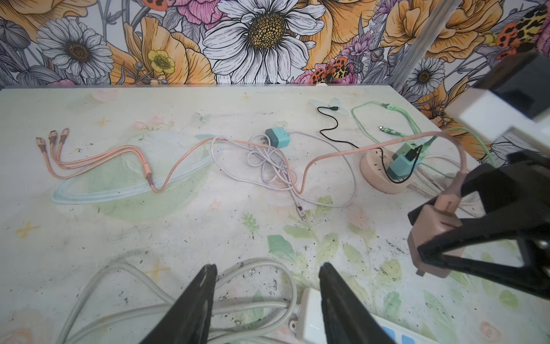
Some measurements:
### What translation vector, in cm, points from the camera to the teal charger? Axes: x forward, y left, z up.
41.6, -2.0, 5.6

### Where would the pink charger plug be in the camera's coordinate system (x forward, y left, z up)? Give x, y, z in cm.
17.1, -14.7, -5.1

